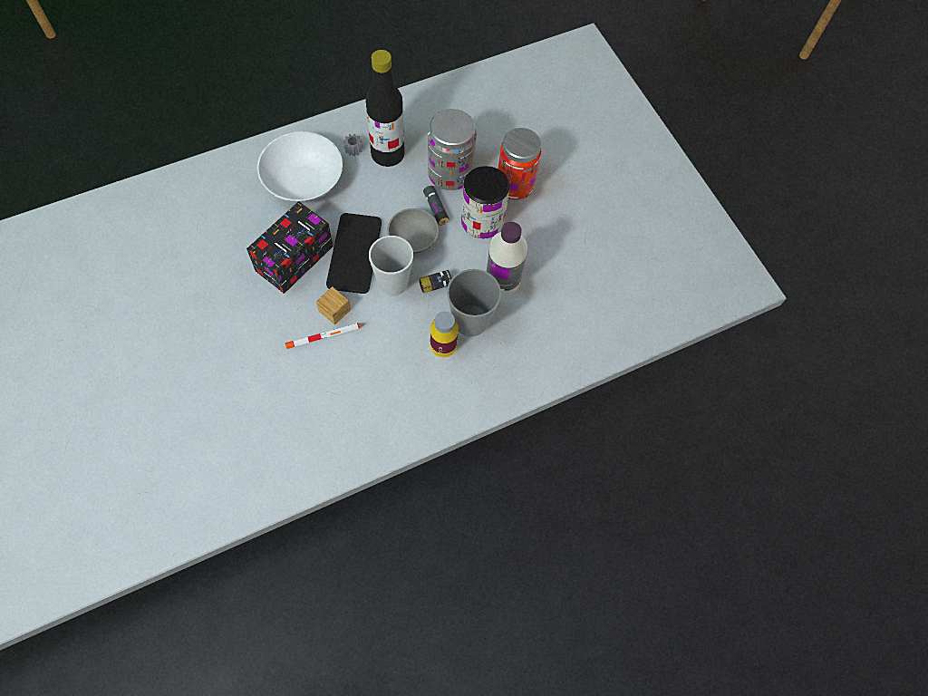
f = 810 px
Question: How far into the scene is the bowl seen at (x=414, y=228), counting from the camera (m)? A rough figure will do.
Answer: 1.4

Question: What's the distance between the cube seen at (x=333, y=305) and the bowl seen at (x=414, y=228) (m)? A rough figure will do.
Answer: 0.2

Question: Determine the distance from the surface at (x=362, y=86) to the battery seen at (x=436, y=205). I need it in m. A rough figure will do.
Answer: 1.2

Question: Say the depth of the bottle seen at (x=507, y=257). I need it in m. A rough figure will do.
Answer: 1.2

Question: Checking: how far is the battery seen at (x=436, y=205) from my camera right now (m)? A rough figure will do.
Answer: 1.4

